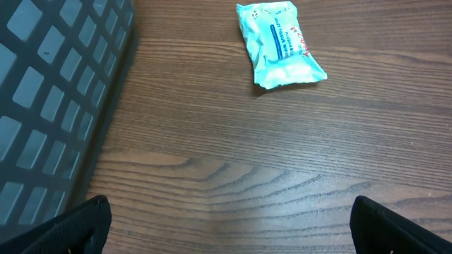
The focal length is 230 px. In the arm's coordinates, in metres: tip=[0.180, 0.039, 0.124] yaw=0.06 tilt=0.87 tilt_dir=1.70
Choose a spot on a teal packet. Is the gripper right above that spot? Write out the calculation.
Teal packet: at (284, 63)
Going straight down, the gripper lands at: (237, 219)
Offset right in the picture: about 0.055 m
Offset up in the picture: about 0.158 m
Picture right, in the arm's axes = (cos(yaw), sin(yaw)) = (cos(0.06), sin(0.06)) = (0.998, 0.060)
Picture up, in the arm's axes = (-sin(yaw), cos(yaw)) = (-0.060, 0.998)
Move = offset right * picture right + offset up * picture up = 0.055 * (0.998, 0.060) + 0.158 * (-0.060, 0.998) = (0.045, 0.161) m
Target = tip + move = (0.180, 0.039) + (0.045, 0.161) = (0.225, 0.200) m
Distance to move = sqrt(0.045^2 + 0.161^2) = 0.167 m
Lined up (within 0.02 m)? 0.167 >= 0.02, so no
